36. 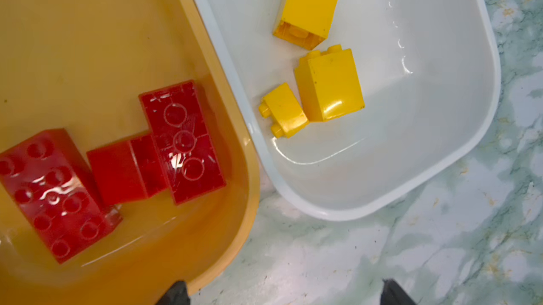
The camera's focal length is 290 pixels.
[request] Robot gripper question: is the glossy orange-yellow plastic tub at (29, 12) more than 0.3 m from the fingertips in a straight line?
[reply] No
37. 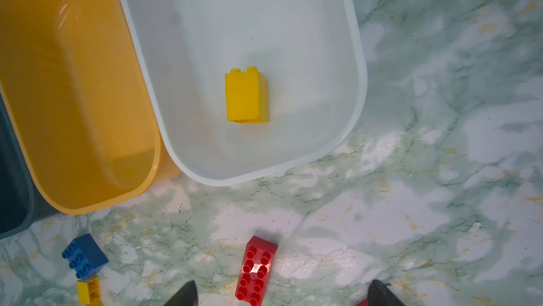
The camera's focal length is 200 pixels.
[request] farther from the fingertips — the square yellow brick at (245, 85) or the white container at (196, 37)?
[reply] The white container
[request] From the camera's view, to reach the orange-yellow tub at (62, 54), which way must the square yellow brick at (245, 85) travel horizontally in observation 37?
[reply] Left
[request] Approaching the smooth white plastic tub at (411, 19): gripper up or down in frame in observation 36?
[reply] Up
